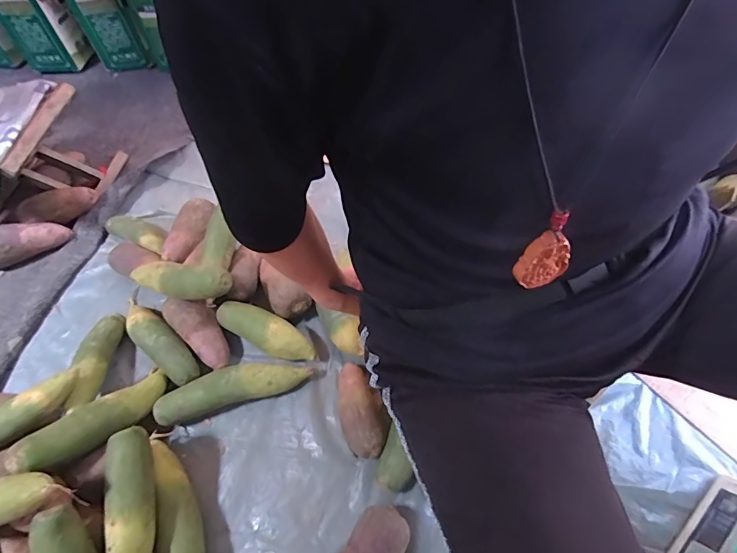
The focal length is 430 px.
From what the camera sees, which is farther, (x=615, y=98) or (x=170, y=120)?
(x=170, y=120)

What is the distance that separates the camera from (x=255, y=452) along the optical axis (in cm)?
67.3

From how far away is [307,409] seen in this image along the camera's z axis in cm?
70.5

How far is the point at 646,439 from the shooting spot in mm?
644

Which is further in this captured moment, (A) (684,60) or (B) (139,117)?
(B) (139,117)

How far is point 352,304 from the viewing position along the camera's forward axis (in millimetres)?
523

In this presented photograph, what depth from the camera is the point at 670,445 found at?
2.075 ft

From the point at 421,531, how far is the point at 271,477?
0.236 m

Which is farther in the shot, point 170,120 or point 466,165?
point 170,120

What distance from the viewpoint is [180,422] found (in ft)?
2.265

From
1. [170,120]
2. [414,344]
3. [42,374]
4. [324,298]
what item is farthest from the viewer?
[170,120]

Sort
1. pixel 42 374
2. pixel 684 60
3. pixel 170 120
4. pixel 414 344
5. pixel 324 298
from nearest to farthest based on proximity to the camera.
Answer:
pixel 684 60
pixel 414 344
pixel 324 298
pixel 42 374
pixel 170 120

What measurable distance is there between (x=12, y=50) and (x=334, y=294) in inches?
58.39

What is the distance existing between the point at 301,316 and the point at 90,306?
1.395ft

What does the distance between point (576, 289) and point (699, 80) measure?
0.516 feet

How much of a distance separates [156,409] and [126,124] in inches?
34.20

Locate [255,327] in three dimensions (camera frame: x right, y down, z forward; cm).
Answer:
(-19.1, 8.7, 72.9)

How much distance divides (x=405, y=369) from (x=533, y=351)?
0.420 ft

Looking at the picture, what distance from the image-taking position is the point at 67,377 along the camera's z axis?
25.77 inches

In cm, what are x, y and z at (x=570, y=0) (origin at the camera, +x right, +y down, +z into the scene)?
(7.9, -10.7, 16.3)

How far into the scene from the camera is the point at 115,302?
879 millimetres

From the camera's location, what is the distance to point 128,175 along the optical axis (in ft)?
3.220

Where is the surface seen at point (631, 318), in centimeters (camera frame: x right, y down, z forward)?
(20.9, 3.3, 33.1)
